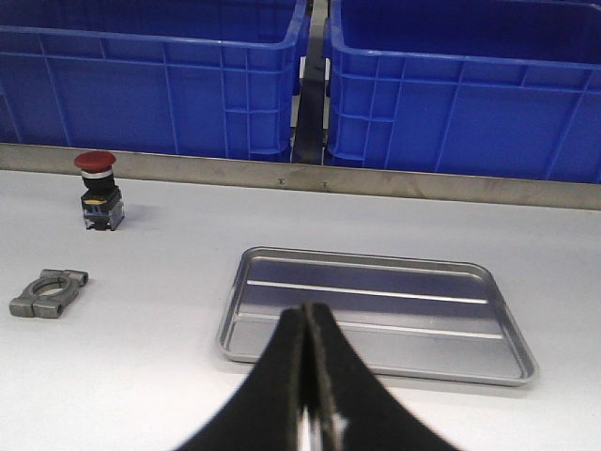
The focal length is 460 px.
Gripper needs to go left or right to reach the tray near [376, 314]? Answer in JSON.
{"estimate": "right"}

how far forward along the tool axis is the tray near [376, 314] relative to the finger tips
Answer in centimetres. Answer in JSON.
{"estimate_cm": 22.9}

